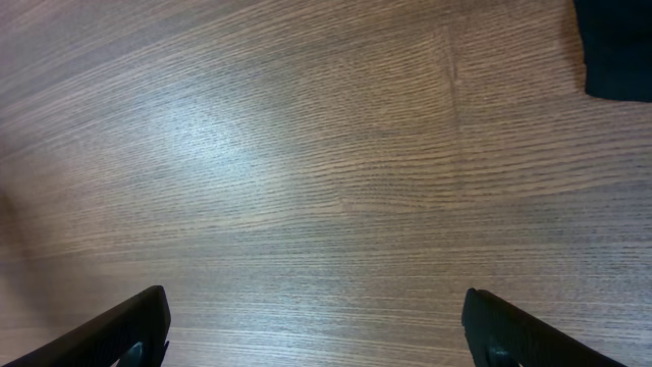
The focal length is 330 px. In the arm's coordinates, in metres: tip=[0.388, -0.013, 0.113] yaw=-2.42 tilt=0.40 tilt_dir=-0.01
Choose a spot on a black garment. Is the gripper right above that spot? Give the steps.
Black garment: pixel (614, 20)
Spot straight below the gripper: (381, 206)
Gap right in the picture ≈ 0.107 m
Gap up in the picture ≈ 0.100 m
Picture right, in the arm's axes = (cos(yaw), sin(yaw)) = (cos(-2.42), sin(-2.42)) = (-0.751, -0.661)
Picture up, in the arm's axes = (-sin(yaw), cos(yaw)) = (0.661, -0.751)
Move = gap right × picture right + gap up × picture up = 0.107 × (-0.751, -0.661) + 0.100 × (0.661, -0.751) = (-0.014, -0.146) m
New position = tip + move = (0.388, -0.013) + (-0.014, -0.146) = (0.374, -0.159) m
Length of the move = √((-0.014)² + (-0.146)²) = 0.147 m
Lined up (within 0.02 m)? 0.147 ≥ 0.02, so no
